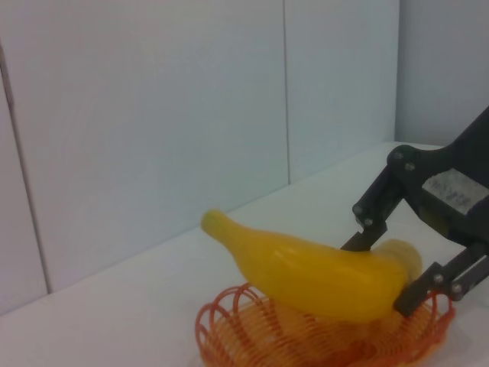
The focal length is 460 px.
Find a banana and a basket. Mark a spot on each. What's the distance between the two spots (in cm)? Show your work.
Banana: at (319, 279), depth: about 27.2 cm
Basket: at (257, 332), depth: about 33.7 cm
Gap in the image plane: about 6.1 cm
Depth gap = 33.7 - 27.2 = 6.5 cm
Total distance = sqrt(gap in the image plane^2 + depth gap^2) = sqrt(6.1^2 + 6.5^2) = 8.9 cm
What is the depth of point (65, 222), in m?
0.443
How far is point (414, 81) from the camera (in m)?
0.894
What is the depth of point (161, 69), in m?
0.494
